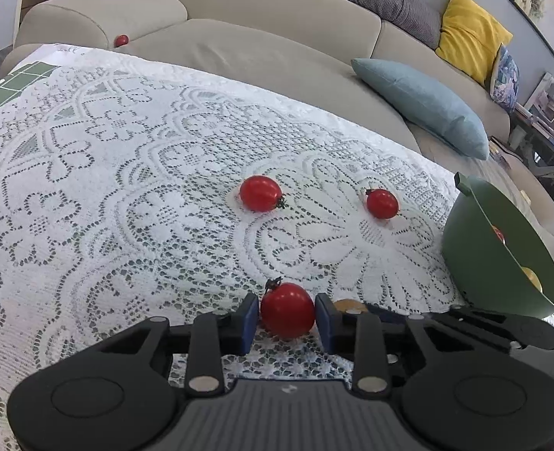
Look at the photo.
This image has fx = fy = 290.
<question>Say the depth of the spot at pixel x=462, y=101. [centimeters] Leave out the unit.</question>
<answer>66.9</answer>
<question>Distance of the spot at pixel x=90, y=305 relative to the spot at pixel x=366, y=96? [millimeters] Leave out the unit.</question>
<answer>701</answer>
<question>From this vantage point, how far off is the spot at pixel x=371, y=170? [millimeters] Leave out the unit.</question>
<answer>361</answer>
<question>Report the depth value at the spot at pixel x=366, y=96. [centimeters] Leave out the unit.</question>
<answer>63.4</answer>
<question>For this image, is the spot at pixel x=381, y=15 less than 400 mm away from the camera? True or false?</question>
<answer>false</answer>
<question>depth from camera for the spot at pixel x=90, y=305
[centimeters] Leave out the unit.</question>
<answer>13.1</answer>
